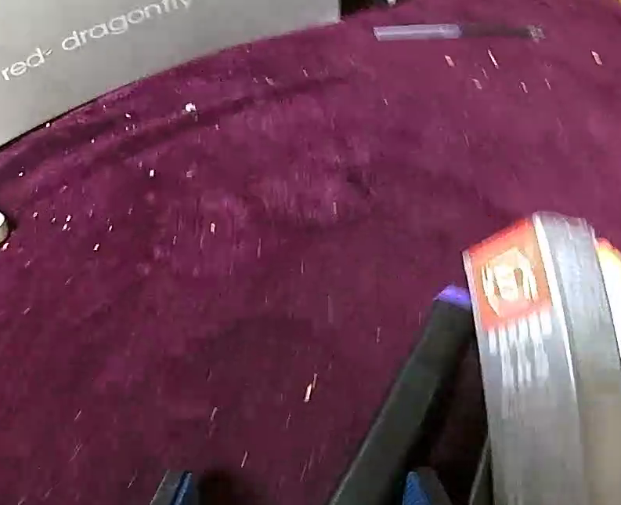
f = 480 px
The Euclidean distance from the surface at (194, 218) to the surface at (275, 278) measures 4.5 cm.
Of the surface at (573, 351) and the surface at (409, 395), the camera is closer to the surface at (573, 351).
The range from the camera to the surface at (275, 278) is 16.3 cm.
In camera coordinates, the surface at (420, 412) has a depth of 12.1 cm.
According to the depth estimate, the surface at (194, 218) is 18.4 cm from the camera.
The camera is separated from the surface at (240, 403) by 13.5 cm.
